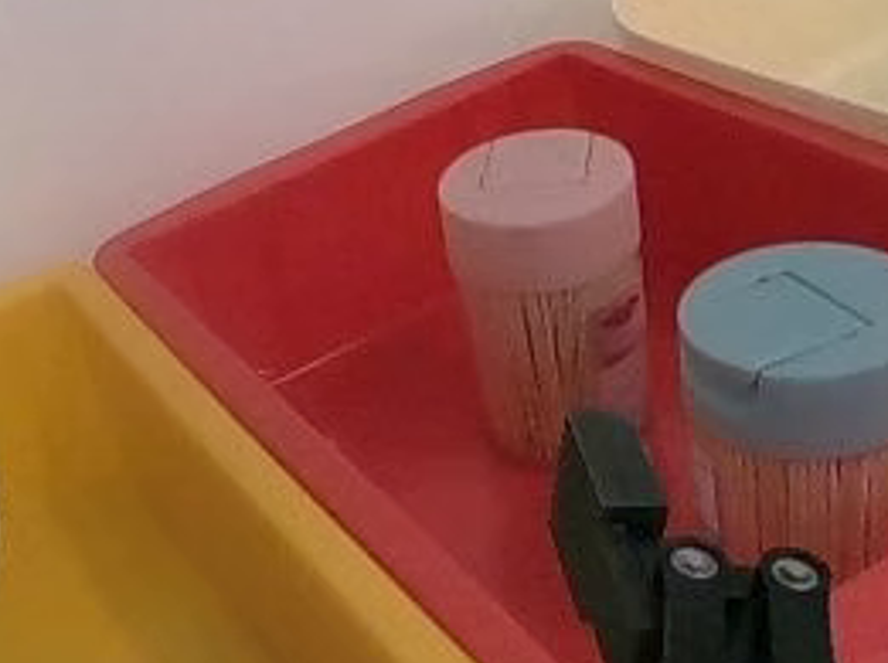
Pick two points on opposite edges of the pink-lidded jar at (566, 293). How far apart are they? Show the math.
True size ≈ 4.5 cm
Endpoints: (460, 306), (642, 285)
Apparent size = sqrt((642 - 460)^2 + (306 - 285)^2) = 183 px
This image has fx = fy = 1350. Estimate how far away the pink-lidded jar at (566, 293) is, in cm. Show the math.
Depth = focal length * true size / apparent size = 1350 * 4.5 / 183 = 33.2 cm
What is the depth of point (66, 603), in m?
0.350
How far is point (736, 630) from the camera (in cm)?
15.0
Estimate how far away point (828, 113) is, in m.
0.344
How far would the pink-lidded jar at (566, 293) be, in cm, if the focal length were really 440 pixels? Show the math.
Depth = focal length * true size / apparent size = 440 * 4.5 / 183 = 10.8 cm
